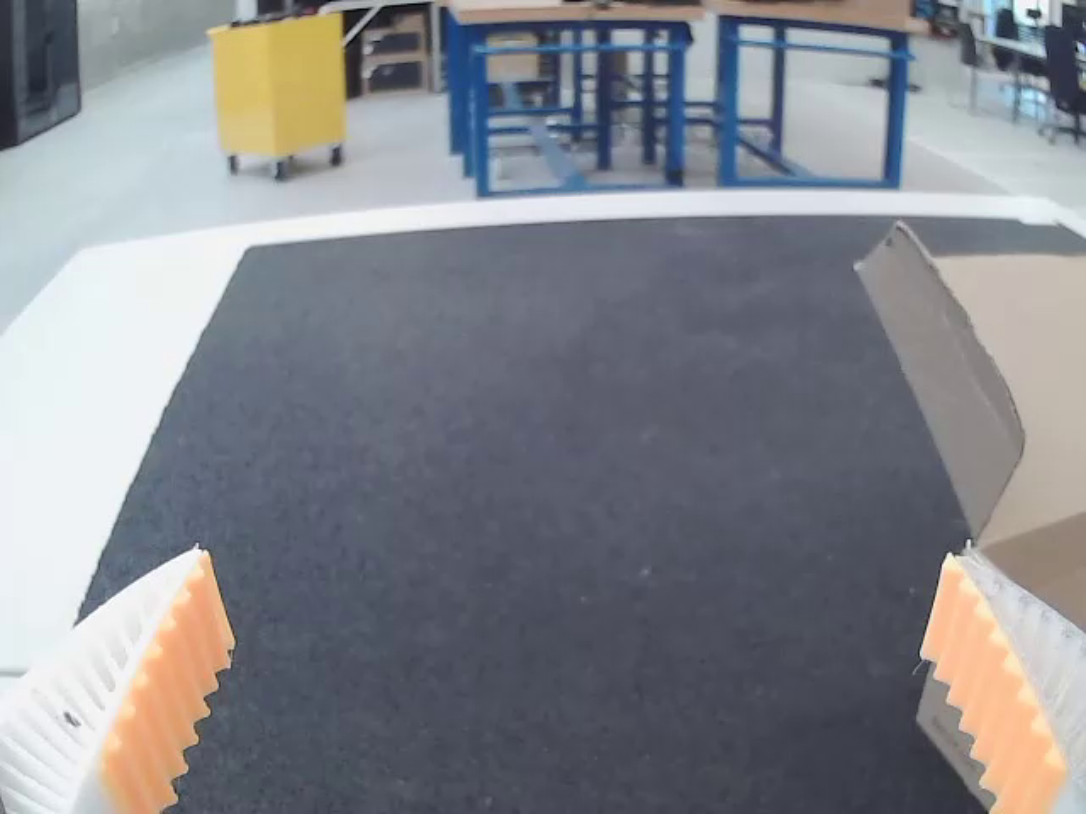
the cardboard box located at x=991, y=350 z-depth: 13.9 inches
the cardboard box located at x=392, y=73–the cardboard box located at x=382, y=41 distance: 11.0 inches
